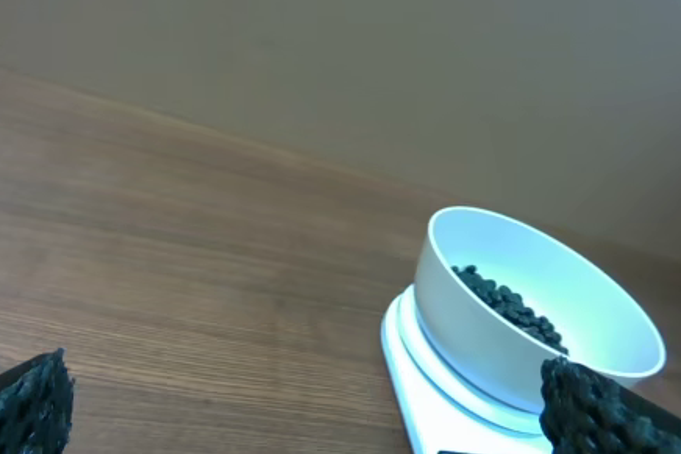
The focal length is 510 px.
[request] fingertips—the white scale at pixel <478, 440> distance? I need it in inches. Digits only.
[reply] 10.1
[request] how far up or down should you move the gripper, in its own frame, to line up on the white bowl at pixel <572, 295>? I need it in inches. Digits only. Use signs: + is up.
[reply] -6.6
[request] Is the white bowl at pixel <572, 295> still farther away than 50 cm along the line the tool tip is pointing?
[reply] no
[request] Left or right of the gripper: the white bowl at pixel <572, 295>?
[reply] right
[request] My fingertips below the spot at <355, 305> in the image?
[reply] yes
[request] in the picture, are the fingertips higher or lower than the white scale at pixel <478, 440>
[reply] higher
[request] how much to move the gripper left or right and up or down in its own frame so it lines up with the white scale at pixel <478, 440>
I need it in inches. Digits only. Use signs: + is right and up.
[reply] [3.8, -7.5]
